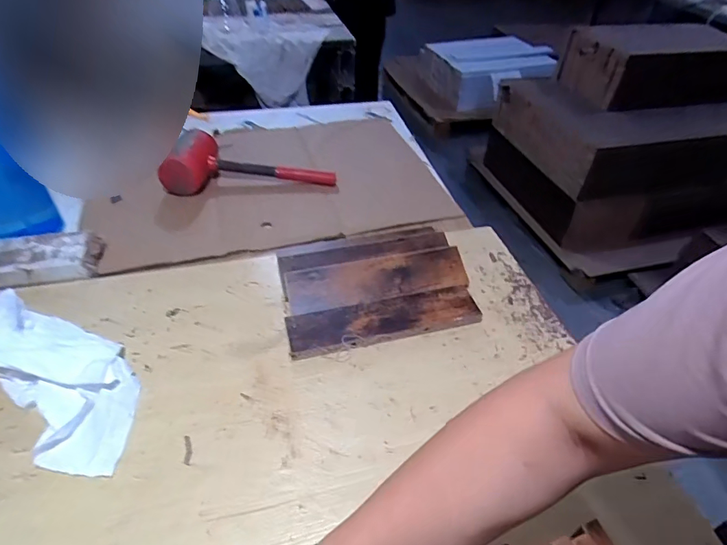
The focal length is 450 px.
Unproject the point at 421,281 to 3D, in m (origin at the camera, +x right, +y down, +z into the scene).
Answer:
(0.082, 0.012, 0.626)

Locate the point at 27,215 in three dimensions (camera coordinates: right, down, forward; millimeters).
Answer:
(-541, -92, 736)

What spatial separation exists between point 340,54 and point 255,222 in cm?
139.2

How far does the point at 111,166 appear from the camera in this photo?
2.650ft

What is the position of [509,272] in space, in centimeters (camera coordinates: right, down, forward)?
(21.9, 0.1, 67.2)

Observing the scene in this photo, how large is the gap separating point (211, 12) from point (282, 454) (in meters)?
2.16

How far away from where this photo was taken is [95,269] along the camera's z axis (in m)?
0.67

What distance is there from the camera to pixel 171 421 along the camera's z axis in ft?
1.58

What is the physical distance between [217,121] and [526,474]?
1.16 metres

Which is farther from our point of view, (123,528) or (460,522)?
(123,528)

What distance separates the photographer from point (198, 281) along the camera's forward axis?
0.66 meters

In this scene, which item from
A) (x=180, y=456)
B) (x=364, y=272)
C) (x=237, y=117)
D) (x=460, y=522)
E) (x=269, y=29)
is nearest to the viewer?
(x=460, y=522)

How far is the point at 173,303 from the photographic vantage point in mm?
623

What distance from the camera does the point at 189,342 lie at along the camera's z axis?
0.57 m

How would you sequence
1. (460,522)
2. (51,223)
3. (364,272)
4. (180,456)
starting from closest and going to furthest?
(460,522) → (180,456) → (364,272) → (51,223)

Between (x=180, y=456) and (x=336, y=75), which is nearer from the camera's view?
(x=180, y=456)

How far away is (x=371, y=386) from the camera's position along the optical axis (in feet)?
1.71

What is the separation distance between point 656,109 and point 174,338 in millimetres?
2451

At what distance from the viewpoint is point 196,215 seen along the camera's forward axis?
2.921ft

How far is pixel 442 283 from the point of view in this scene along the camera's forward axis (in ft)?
2.06

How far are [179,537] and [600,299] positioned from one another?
199.6 cm

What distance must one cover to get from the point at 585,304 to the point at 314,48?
5.239 feet

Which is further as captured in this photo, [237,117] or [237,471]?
[237,117]
